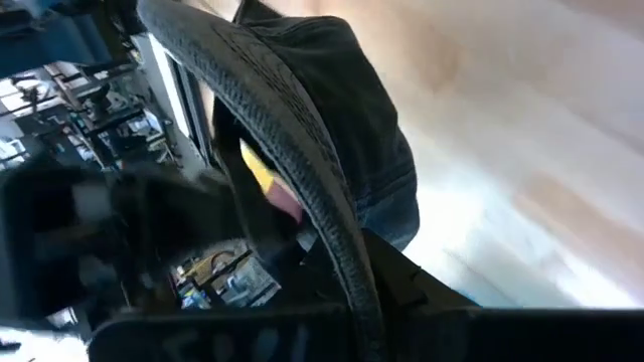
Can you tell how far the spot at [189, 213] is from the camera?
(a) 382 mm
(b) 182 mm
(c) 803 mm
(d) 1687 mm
b
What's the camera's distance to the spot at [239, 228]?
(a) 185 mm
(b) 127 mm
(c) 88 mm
a
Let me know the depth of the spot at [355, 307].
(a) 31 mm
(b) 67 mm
b
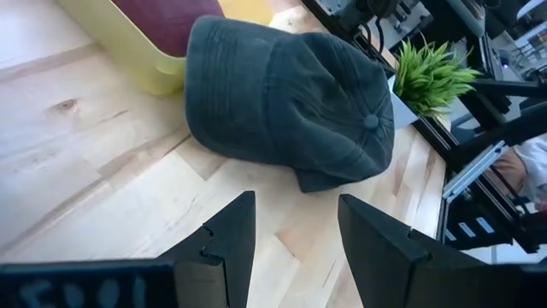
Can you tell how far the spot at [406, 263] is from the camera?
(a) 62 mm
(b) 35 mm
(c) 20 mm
a
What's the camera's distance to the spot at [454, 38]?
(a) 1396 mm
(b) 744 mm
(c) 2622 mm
b
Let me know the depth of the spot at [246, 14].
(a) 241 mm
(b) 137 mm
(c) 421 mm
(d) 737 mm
c
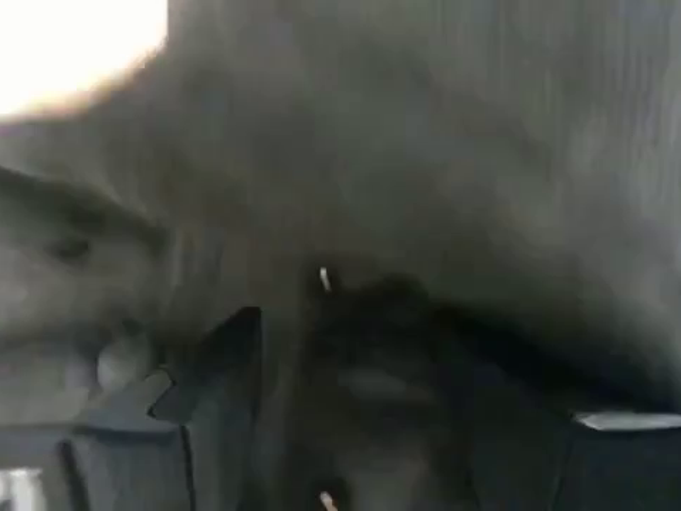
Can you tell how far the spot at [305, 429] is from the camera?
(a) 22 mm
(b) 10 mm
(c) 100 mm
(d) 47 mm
c
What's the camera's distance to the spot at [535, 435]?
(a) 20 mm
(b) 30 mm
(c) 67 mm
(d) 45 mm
c
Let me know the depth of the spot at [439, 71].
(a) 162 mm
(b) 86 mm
b
